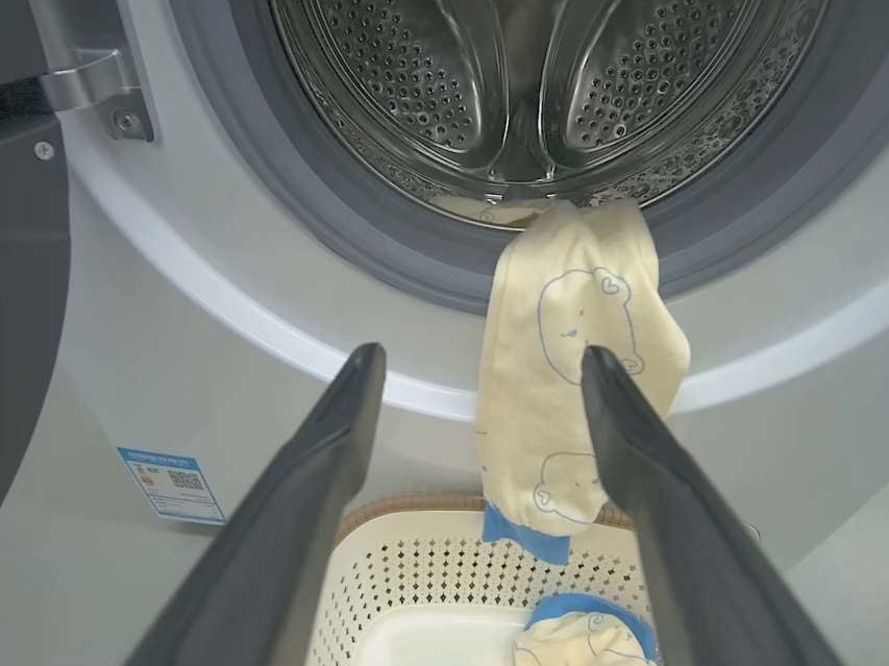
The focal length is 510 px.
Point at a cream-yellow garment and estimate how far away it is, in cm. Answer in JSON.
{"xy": [573, 299], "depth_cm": 28.0}
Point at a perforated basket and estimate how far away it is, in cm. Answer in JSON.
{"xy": [429, 591], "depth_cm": 42.8}
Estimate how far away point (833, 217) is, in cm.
25.7
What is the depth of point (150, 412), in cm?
33.4
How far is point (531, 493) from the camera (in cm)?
32.8
